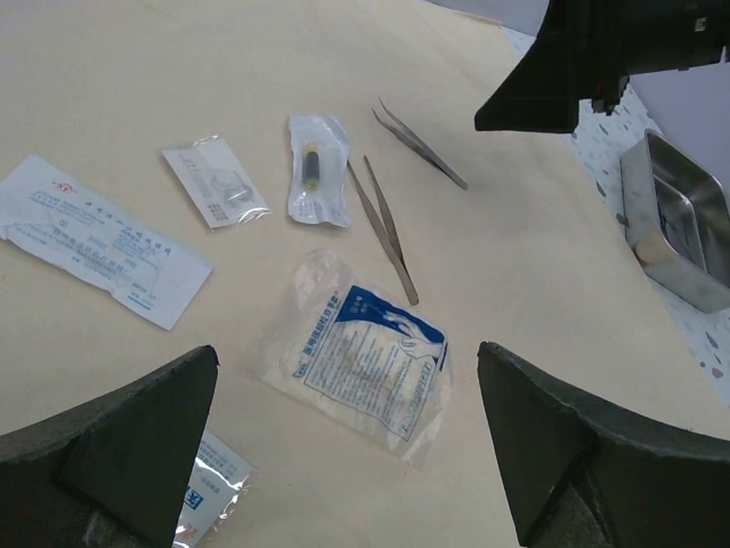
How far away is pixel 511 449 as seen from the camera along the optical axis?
116 millimetres

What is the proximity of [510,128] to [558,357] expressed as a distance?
7.54 inches

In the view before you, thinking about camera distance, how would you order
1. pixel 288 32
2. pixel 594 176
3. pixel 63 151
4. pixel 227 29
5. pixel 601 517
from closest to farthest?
1. pixel 601 517
2. pixel 63 151
3. pixel 227 29
4. pixel 288 32
5. pixel 594 176

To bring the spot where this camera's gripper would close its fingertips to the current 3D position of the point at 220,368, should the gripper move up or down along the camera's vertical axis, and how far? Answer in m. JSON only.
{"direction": "down", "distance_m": 0.026}

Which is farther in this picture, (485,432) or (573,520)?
(485,432)

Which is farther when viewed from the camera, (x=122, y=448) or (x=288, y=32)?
(x=288, y=32)

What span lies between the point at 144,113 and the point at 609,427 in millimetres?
331

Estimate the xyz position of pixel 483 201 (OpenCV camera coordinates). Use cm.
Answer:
(10.7, -7.3, 42.9)

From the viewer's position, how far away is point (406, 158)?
0.407 m

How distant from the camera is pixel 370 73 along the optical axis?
443 millimetres

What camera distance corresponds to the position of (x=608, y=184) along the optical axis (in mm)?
571

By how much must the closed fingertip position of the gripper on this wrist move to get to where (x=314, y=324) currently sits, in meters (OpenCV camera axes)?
(-0.029, 0.006, 0.136)

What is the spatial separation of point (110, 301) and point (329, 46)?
32.5cm

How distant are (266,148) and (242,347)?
15.9 centimetres

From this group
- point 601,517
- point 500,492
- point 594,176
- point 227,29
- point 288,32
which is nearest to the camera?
point 601,517

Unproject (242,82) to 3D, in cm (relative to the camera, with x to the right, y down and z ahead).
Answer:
(-10.5, -15.8, 35.8)

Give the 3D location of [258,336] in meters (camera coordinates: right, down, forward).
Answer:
(-0.068, 0.035, 0.266)

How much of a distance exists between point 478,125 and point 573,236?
0.627ft

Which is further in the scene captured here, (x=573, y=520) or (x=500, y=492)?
(x=500, y=492)

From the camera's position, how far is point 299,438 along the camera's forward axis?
249 mm

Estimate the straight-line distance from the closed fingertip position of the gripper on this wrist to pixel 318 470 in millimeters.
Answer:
130

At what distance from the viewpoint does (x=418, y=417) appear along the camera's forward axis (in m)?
0.285

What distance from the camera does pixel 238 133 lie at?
33.2 cm

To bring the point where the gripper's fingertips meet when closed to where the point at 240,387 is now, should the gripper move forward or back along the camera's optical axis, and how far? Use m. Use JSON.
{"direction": "forward", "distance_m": 0.100}

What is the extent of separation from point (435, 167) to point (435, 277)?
0.409 ft

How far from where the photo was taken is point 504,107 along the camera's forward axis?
33.4 centimetres

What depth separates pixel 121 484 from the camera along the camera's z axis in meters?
0.089
